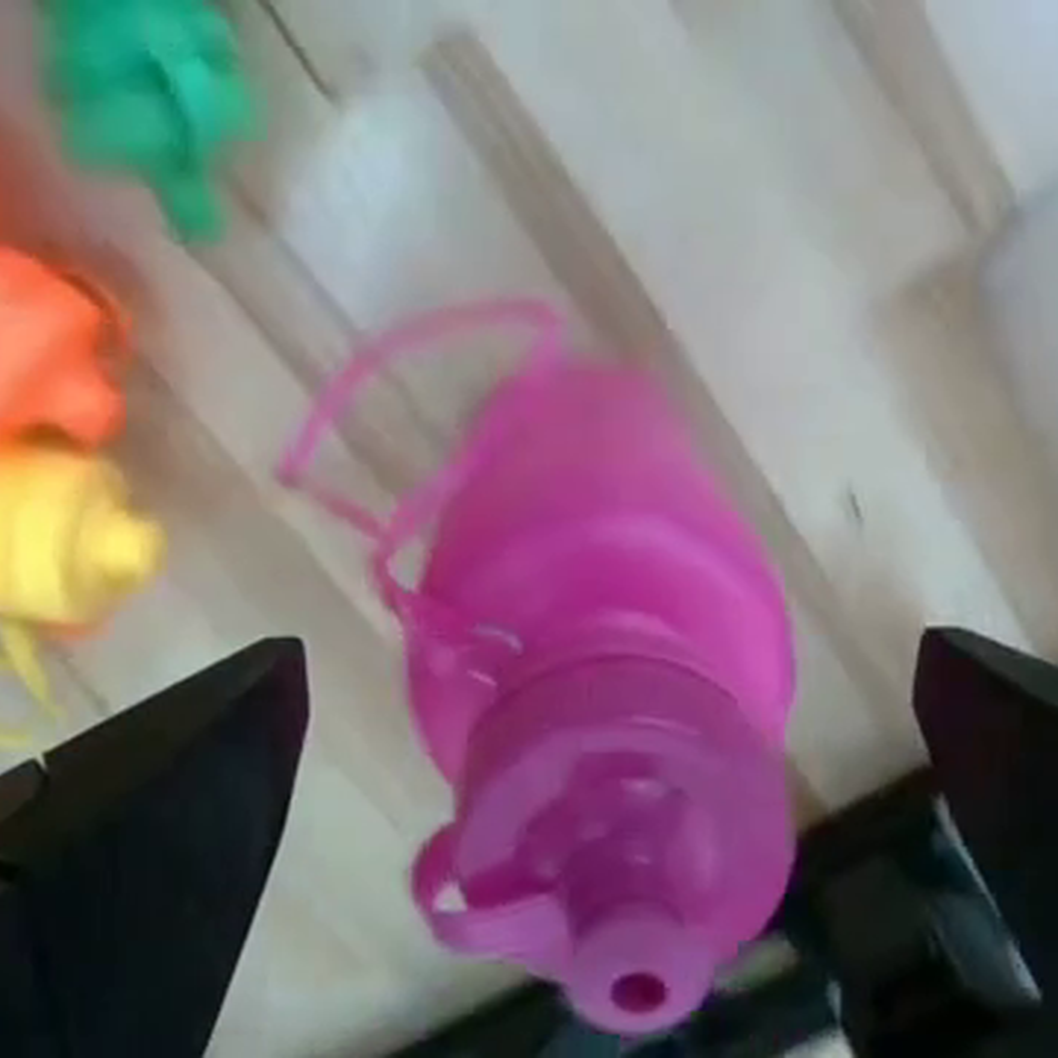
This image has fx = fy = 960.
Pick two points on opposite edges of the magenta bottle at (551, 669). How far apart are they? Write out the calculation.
Physical size ≈ 7.0 cm
Edges: (415, 712), (782, 597)
Size in pixels = √((782 - 415)² + (712 - 597)²) = 385 px
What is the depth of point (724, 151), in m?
0.265
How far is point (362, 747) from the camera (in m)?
0.330
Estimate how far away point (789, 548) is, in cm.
30.6
